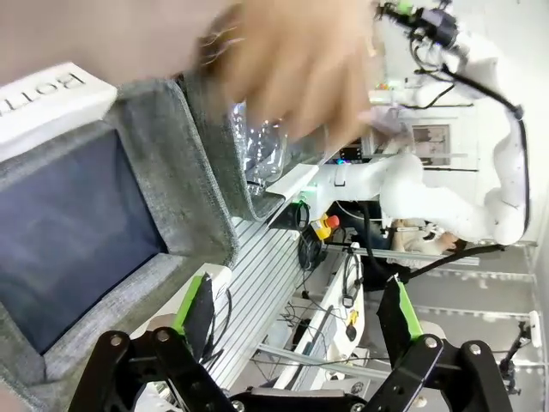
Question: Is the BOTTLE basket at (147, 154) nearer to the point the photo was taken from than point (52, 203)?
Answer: No.

